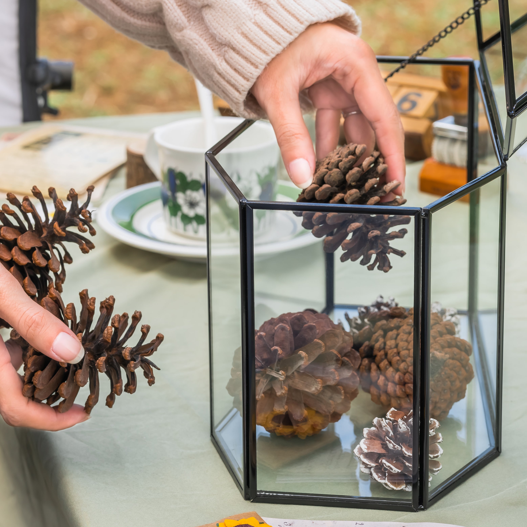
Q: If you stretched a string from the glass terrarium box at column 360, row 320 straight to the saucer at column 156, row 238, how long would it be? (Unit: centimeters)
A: ~25.0cm
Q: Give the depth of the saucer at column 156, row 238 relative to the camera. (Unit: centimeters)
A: Estimated at 68.4cm.
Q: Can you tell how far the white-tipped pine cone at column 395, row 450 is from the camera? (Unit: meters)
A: The depth is 0.453m.
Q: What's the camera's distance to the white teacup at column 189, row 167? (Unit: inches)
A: Depth: 25.4in.
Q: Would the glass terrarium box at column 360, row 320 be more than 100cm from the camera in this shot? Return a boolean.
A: false
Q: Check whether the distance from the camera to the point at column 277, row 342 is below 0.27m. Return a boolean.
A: false
